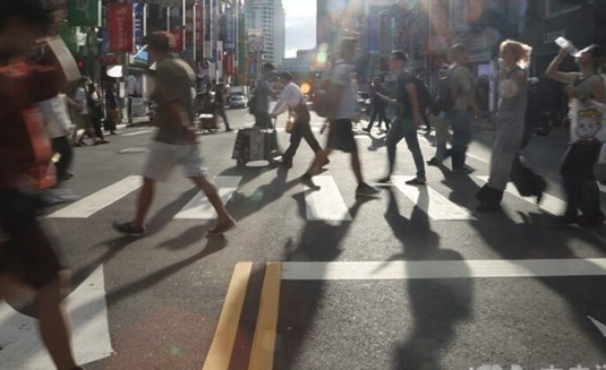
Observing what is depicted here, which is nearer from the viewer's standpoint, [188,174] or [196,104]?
[188,174]

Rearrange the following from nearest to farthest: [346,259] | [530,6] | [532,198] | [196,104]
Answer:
[346,259]
[532,198]
[196,104]
[530,6]

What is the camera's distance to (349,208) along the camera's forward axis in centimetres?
834

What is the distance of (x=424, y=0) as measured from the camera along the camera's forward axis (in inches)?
2979

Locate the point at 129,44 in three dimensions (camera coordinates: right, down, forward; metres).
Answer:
(-9.54, -7.73, 40.31)

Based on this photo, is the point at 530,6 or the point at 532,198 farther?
the point at 530,6

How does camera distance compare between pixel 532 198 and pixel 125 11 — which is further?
pixel 125 11

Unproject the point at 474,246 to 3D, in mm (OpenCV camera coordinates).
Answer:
(1460, 522, 6417)

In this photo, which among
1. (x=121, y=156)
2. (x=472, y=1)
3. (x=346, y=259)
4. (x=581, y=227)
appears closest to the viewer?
(x=346, y=259)

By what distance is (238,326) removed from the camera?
4.26 metres

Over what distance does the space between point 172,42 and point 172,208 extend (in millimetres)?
2416

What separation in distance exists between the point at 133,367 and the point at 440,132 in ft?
33.9

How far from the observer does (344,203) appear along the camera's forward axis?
8751mm

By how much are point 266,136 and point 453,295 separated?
28.5ft

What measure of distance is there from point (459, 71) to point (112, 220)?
5.88 m

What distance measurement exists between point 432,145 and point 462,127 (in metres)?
6.54

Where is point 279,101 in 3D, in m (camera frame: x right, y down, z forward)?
(-0.39, -1.38, 12.16)

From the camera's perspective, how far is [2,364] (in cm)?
369

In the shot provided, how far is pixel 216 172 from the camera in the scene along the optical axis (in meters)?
12.2

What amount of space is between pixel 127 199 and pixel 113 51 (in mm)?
33736

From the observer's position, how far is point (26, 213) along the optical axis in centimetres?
302

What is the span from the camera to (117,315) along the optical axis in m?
4.45

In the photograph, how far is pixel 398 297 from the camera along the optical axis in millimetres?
4893
